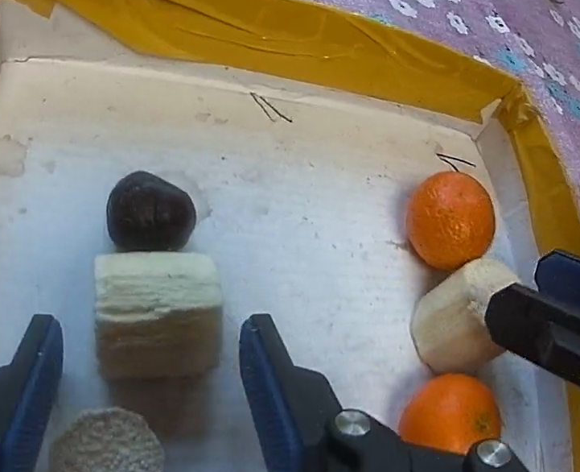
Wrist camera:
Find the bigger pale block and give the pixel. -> x=156, y=316
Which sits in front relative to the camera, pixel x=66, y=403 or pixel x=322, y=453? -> pixel x=322, y=453
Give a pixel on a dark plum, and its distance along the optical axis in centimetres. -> x=151, y=209, 13.1 centimetres
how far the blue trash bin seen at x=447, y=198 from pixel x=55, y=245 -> I can't see the blue trash bin here.
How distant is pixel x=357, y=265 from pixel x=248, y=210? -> approx. 4.3 centimetres
